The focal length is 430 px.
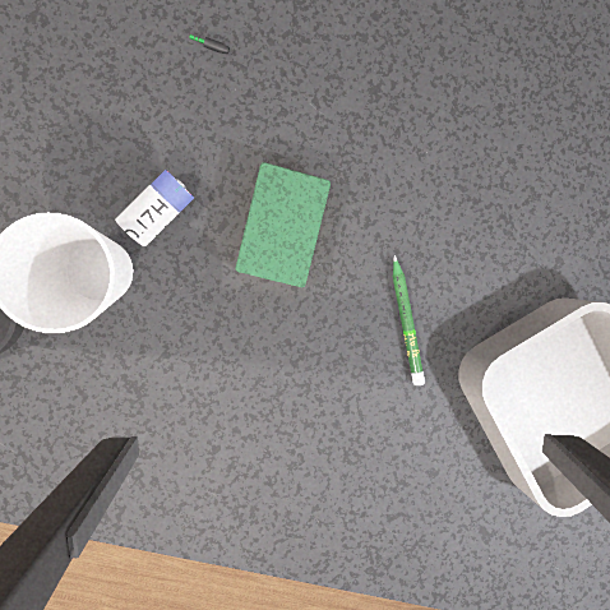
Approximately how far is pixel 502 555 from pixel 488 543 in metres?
0.022

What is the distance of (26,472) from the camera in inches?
15.77

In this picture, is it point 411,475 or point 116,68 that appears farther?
point 411,475

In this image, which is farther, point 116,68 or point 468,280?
point 468,280

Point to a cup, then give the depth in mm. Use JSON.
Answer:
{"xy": [56, 272], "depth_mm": 367}

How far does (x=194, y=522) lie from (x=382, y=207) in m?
0.353

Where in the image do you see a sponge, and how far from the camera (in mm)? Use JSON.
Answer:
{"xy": [282, 225], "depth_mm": 374}

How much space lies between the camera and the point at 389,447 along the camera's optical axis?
1.436 feet

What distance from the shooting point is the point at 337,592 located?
124.4 cm

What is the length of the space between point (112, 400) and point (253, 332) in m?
0.144

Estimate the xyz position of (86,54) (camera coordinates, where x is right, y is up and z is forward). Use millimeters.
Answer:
(-191, 220, 370)

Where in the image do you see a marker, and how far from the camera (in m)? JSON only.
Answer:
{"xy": [407, 324], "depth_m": 0.416}

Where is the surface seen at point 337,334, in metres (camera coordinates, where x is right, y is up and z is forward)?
(0.032, -0.029, 0.420)

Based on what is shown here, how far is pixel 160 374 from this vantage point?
0.405 m

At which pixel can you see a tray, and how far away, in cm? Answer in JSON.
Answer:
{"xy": [563, 394], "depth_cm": 45.0}

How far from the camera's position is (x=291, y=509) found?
433mm

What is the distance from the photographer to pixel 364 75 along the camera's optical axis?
39.8cm

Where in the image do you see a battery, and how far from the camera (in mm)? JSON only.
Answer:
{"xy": [155, 208], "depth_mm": 359}

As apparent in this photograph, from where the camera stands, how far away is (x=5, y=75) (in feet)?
1.197

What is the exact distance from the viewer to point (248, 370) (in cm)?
41.4

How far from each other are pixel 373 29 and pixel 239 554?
518 mm

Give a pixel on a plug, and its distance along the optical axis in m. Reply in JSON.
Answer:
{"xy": [212, 44], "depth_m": 0.373}
